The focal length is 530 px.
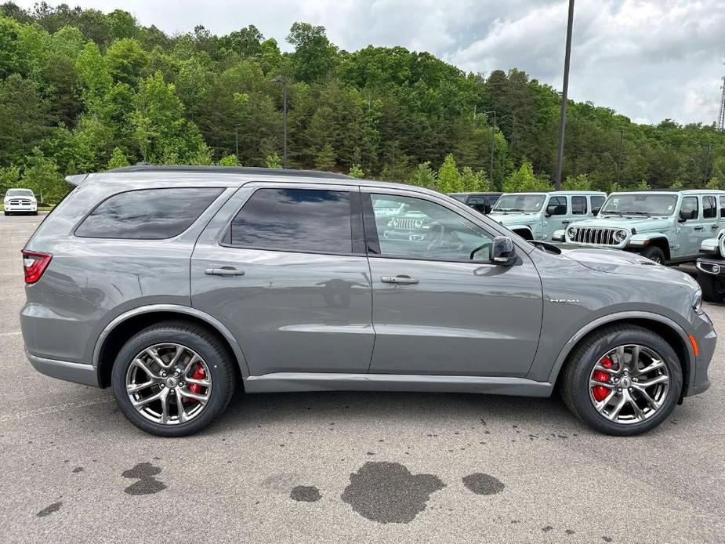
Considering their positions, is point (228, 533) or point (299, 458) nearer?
point (228, 533)

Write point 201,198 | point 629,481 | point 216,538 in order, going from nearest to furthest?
point 216,538, point 629,481, point 201,198

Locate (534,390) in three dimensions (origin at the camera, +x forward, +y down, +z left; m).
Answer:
(3.63, 0.81, -1.17)

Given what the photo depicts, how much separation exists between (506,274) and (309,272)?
1.30m

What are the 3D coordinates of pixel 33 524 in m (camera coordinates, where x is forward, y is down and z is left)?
(2.60, 1.23, 1.61)

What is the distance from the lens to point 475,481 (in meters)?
3.06

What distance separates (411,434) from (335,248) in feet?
4.50

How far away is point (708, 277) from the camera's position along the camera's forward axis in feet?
26.9

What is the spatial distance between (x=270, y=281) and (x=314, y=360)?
601mm

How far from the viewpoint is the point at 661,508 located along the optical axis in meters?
2.82

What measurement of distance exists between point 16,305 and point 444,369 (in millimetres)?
6664

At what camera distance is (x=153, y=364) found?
3.56 metres

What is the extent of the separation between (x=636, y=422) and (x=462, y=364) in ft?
4.22

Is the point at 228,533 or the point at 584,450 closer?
the point at 228,533

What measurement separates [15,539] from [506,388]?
113 inches

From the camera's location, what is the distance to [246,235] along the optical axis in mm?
3580

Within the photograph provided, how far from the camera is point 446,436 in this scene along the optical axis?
3631 millimetres

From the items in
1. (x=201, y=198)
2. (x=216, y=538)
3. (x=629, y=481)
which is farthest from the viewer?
(x=201, y=198)

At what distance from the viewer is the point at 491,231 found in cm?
364

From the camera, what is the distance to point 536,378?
362 centimetres

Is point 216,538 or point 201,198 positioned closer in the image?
point 216,538

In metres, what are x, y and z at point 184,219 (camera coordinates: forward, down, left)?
(3.61, -0.36, 1.20)

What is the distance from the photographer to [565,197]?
14.5 m
